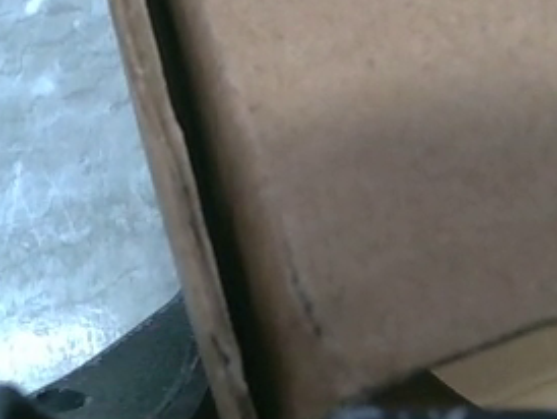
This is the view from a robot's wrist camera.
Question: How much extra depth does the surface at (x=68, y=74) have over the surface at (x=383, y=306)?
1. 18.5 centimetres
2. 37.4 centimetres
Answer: 1. 18.5 centimetres

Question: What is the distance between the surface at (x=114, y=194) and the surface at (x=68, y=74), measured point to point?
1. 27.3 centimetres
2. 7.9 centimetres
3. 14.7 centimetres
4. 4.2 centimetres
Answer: 4. 4.2 centimetres

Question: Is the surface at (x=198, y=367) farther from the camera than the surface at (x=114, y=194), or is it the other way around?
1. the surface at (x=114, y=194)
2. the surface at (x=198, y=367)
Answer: 1. the surface at (x=114, y=194)

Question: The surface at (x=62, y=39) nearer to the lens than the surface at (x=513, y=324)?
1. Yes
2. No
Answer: 2. No

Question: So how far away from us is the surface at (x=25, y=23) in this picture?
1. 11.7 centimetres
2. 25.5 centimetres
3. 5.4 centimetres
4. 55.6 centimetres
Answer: 2. 25.5 centimetres

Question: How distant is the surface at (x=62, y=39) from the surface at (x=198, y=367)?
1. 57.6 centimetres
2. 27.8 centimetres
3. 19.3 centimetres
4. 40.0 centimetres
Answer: 3. 19.3 centimetres

